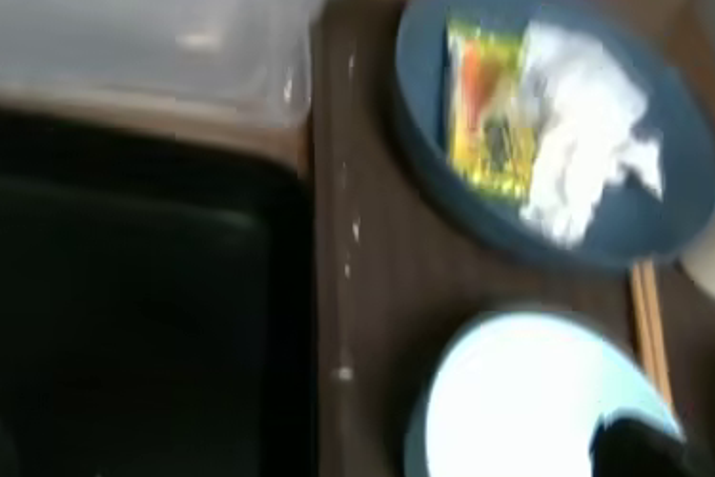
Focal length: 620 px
Ignoring sideways offset, the white tissue at (592, 102) is ahead of the fingertips along the gripper's axis by 29.1 cm.
To center on the white tissue at (592, 102), the arm must translate right.
